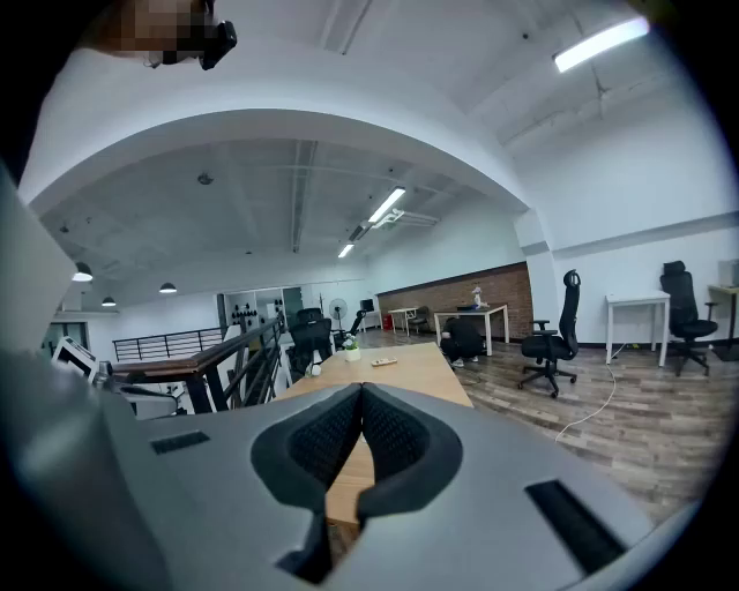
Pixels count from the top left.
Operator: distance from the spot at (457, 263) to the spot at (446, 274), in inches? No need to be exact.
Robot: about 15 in
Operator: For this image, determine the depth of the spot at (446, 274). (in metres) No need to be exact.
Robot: about 3.73 m
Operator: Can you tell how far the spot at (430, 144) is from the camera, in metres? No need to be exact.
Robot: about 0.96 m
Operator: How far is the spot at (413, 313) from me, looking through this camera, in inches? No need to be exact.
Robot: about 188 in
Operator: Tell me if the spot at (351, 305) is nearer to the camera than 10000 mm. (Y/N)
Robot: Y
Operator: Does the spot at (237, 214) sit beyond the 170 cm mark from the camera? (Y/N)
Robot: Y
